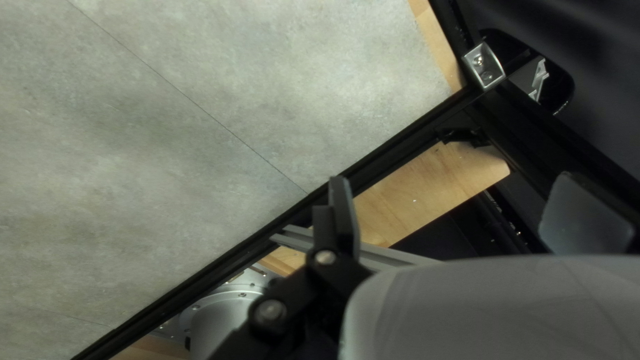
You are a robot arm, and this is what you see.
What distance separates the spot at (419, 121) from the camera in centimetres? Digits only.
31.0
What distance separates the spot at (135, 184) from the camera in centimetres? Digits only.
29.9
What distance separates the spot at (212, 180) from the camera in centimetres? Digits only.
31.3
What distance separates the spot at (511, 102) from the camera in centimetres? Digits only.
26.8
